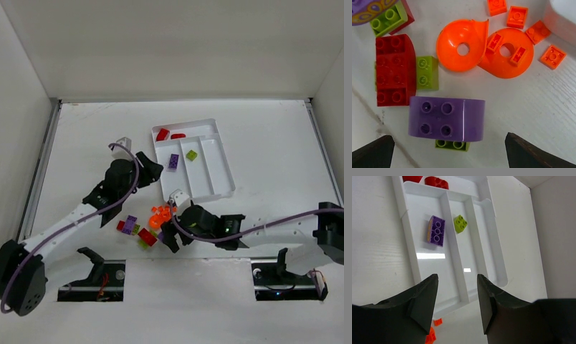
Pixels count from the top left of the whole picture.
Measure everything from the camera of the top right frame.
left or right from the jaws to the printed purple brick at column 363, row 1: left
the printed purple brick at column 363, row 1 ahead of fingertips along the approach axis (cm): 9.6
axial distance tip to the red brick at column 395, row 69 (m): 0.066
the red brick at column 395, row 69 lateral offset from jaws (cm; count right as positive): -4.8
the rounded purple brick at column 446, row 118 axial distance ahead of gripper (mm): 12
